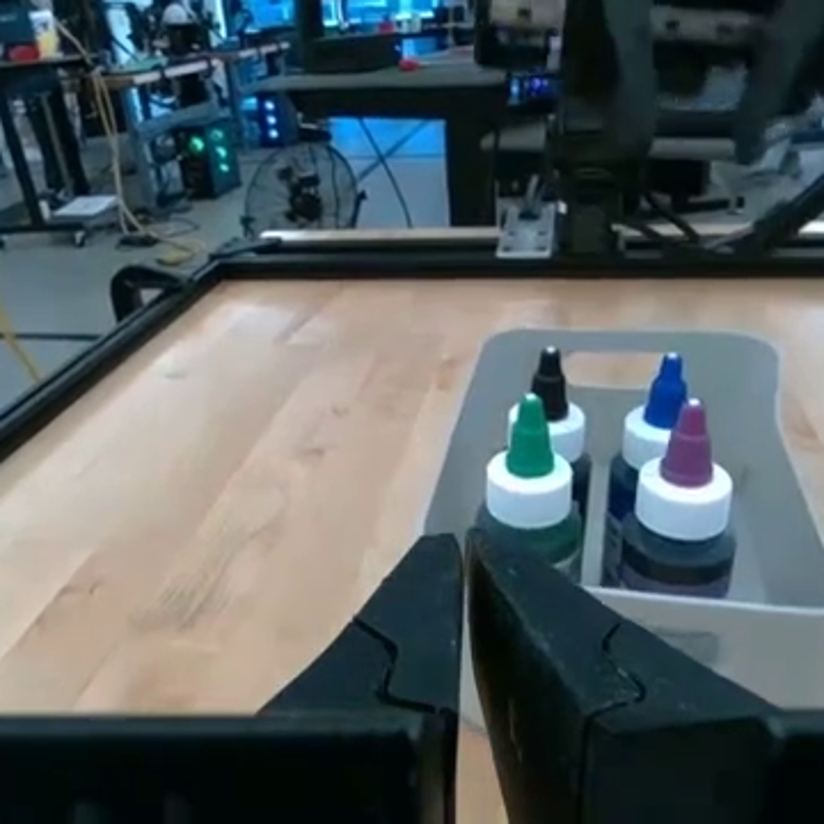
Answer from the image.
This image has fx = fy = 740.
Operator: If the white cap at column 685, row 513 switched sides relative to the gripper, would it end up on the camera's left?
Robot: yes
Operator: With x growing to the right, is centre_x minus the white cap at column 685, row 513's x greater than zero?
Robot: no
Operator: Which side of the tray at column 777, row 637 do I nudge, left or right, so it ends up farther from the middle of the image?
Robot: left
